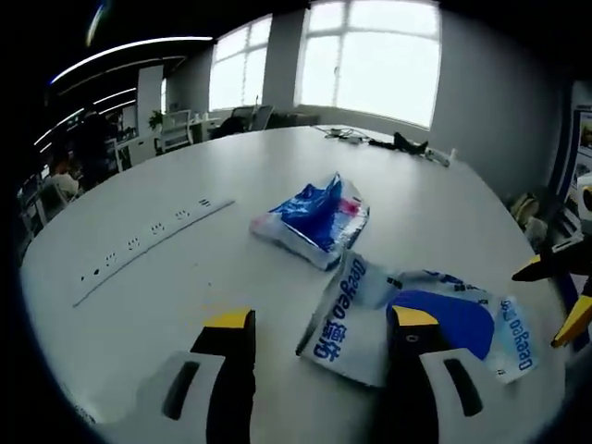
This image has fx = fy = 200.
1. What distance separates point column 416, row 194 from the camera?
14.0 in
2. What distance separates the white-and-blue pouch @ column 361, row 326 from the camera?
4.8 in
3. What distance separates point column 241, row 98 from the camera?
105.2 in
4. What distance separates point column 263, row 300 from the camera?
5.7 in
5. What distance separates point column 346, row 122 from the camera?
80.1 in
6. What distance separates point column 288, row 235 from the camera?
6.8 in
